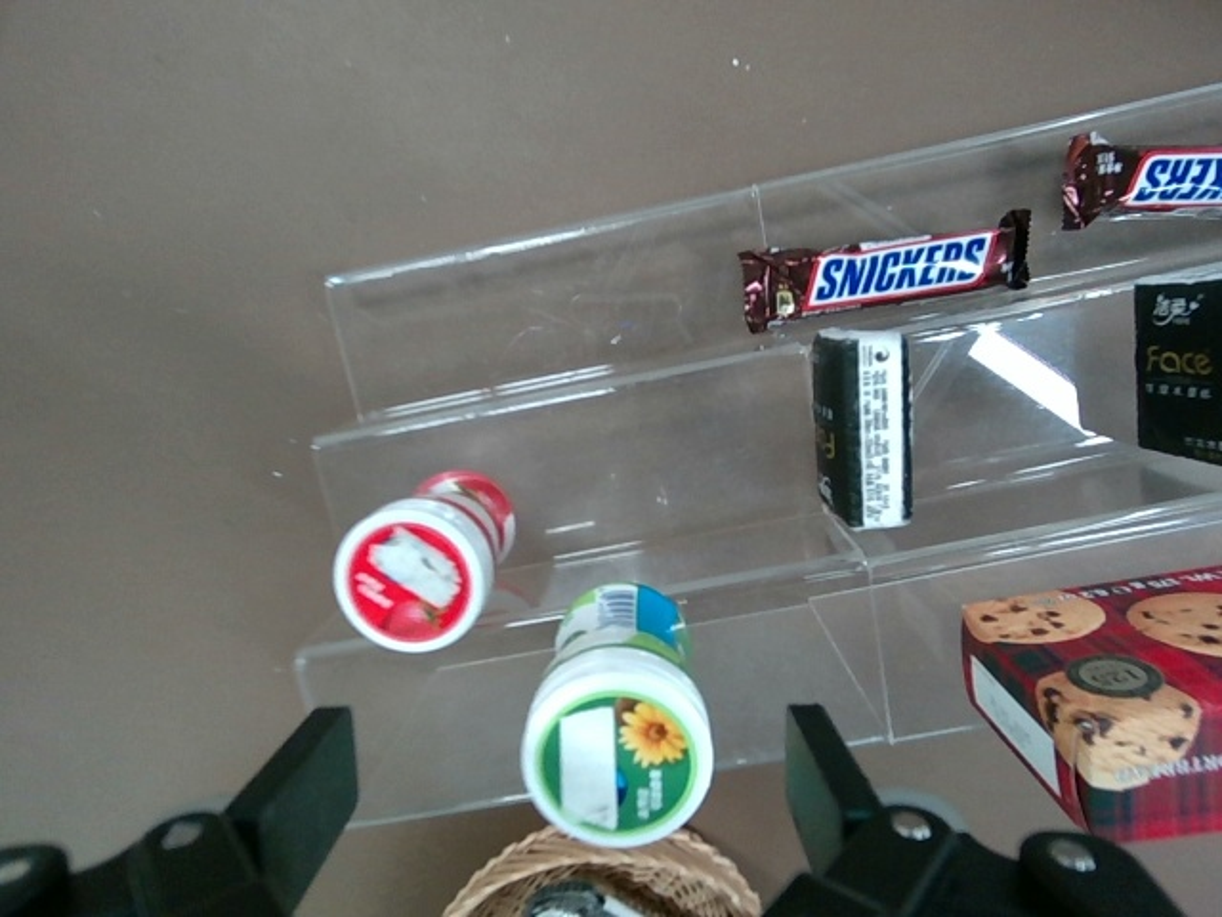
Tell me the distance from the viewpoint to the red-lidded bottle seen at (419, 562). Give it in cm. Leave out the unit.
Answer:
26
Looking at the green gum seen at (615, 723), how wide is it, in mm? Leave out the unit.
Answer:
50
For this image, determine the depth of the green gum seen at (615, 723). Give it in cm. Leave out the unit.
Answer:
20
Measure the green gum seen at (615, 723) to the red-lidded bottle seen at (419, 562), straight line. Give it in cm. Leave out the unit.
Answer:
10
